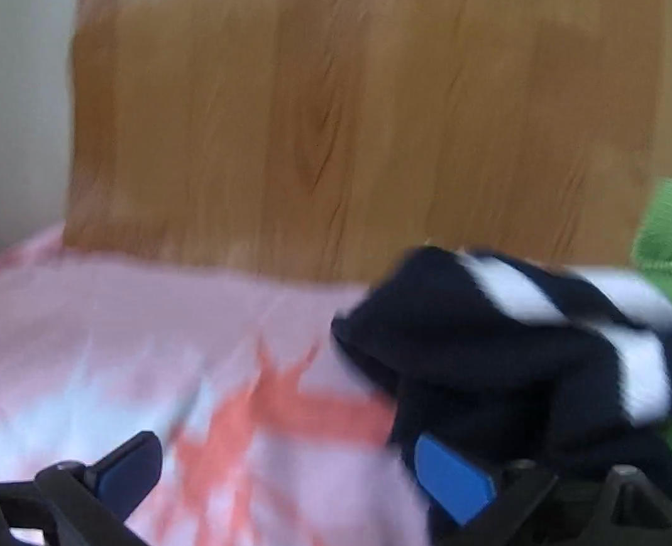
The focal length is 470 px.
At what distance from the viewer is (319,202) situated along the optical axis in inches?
19.23

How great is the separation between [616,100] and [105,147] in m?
0.557

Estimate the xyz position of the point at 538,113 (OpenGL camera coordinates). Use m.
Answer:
(0.215, 0.173, -0.452)

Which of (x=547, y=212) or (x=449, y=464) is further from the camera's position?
(x=547, y=212)

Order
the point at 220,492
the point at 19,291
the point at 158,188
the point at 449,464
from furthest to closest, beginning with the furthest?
1. the point at 158,188
2. the point at 19,291
3. the point at 220,492
4. the point at 449,464

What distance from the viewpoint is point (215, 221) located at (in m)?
0.489

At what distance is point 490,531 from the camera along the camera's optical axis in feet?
0.222

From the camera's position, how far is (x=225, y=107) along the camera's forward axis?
1.492 feet

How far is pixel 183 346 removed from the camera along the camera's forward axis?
0.996ft

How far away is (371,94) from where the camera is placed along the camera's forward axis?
456 millimetres

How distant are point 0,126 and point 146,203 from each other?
23.7 cm

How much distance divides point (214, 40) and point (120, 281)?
253 millimetres

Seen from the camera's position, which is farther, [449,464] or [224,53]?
[224,53]

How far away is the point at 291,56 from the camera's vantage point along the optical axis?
44.0 cm

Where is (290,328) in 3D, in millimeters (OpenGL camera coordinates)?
(-35, -42, -359)

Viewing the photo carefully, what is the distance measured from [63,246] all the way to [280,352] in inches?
11.99

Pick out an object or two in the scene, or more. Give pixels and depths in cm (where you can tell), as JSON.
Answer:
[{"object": "pink patterned bed sheet", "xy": [63, 362], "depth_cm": 26.1}, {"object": "small knitted sweater", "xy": [598, 350]}, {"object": "wooden headboard", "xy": [378, 86], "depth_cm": 45.3}]

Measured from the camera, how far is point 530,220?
0.486 meters
